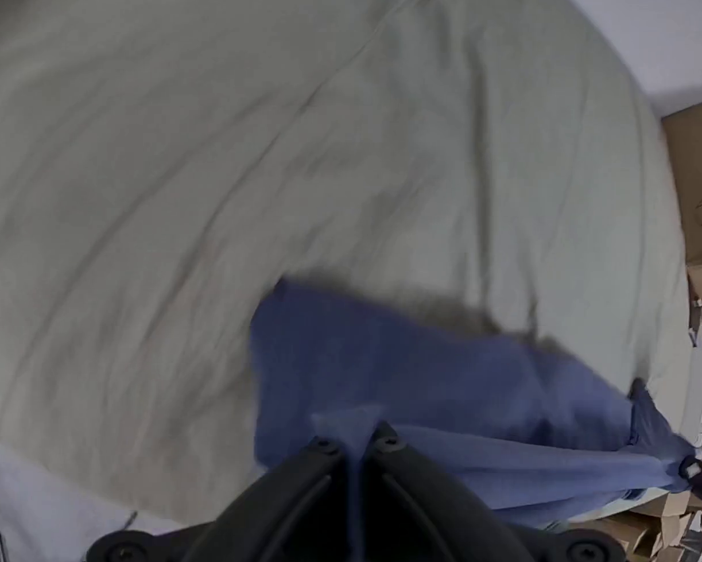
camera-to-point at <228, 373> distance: 6.2 inches.
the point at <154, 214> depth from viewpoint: 6.0 inches.
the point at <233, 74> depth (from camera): 7.0 inches.
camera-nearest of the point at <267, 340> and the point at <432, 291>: The point at <267, 340>.
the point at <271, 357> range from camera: 6.6 inches.
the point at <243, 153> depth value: 6.8 inches.
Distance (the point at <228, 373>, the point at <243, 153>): 4.8 inches.
